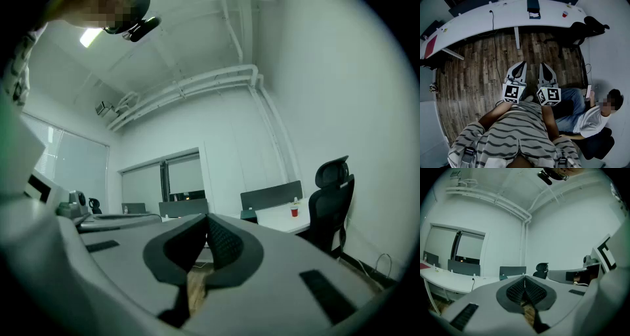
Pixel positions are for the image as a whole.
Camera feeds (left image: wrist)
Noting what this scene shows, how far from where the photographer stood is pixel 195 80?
4.323ft

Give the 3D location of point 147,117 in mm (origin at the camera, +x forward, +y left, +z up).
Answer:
(1959, 1431, 1142)

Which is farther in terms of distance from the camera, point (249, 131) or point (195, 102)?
point (195, 102)

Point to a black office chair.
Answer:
[333,197]

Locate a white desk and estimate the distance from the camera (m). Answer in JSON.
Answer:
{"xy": [278, 221], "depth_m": 0.680}

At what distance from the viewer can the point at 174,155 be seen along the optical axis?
5.508 feet

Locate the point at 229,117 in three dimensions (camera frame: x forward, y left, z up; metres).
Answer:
(1.512, -0.325, 0.791)

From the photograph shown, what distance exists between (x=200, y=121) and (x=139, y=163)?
4.743 ft

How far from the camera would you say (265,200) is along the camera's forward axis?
1.094m

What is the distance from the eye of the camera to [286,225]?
58.1 centimetres

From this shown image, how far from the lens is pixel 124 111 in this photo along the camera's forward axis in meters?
1.793

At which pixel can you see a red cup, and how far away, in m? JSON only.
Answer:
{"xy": [294, 210], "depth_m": 0.656}

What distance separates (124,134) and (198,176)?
2.362 meters

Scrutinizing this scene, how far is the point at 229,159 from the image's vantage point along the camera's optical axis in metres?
1.393

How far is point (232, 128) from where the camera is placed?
4.826 feet

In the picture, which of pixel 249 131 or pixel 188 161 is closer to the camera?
pixel 249 131

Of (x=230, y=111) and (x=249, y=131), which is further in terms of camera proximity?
(x=230, y=111)

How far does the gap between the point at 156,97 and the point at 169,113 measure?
1.365 feet

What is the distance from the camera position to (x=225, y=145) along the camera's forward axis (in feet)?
4.735

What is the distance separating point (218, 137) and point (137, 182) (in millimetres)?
1923
